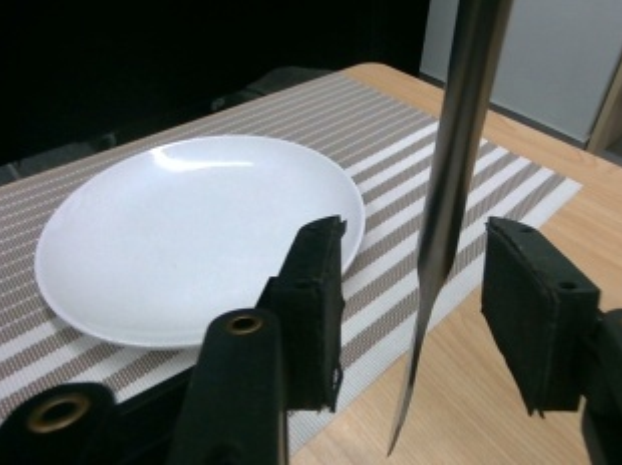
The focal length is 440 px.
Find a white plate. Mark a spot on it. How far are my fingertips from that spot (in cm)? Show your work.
Where the fingertips would meet: pixel (410, 249), depth: about 11.2 cm
White plate: pixel (169, 237), depth: about 28.8 cm
Ahead = object depth - fingertip depth = 28.8 - 11.2 = 17.6 cm
Right of the fingertips: about -14.5 cm
Down from the fingertips: about 0.2 cm
Straight-line distance = sqrt(ahead^2 + right^2 + down^2) = sqrt(17.6^2 + (-14.5)^2 + 0.2^2) = 22.8 cm
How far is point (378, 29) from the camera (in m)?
1.400
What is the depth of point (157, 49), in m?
1.277
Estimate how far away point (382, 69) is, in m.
0.523
